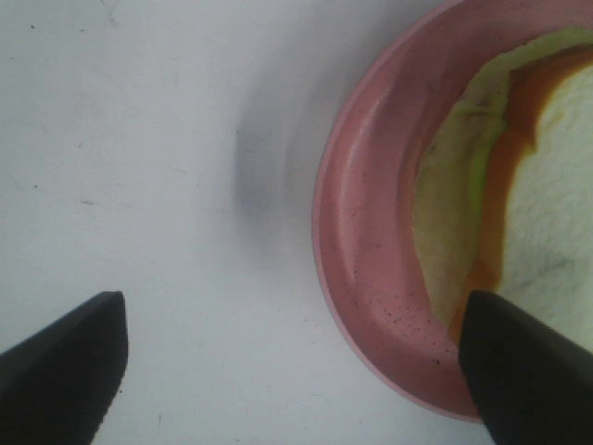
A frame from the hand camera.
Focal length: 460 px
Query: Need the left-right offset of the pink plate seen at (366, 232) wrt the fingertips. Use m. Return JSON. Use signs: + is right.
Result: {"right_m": 0.036}
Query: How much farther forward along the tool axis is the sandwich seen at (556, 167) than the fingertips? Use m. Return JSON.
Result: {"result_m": 0.068}
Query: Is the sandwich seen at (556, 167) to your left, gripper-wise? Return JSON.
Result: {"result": false}
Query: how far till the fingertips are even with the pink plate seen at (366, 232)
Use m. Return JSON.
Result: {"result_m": 0.100}
